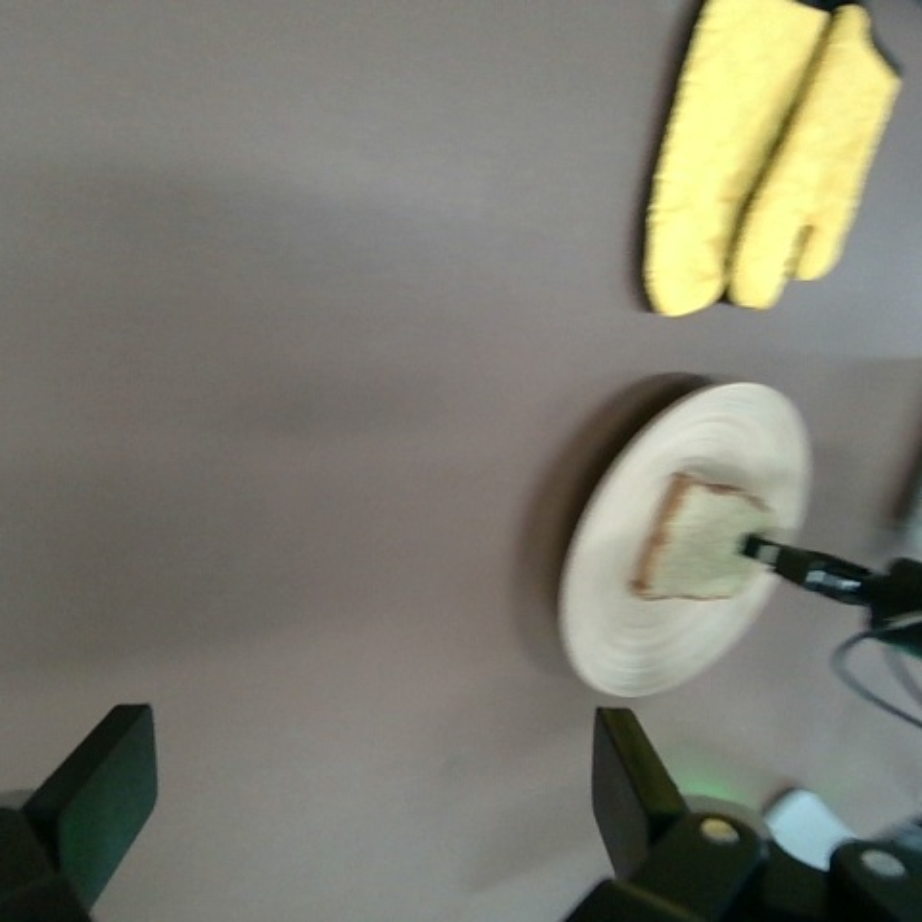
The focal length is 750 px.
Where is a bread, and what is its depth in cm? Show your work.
Location: (690, 556)
Edges: (687, 598), (724, 487)
Apparent size = sqrt((724 - 687)^2 + (598 - 487)^2) = 117 px
Real size ≈ 11.4 cm
Distance = focal length * real size / apparent size = 750 * 11.4 / 117 = 73.1 cm
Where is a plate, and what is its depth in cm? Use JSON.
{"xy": [732, 433], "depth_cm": 66.8}
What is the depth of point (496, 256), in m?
0.489
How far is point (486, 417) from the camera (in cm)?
53.2
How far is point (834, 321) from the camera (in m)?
0.735
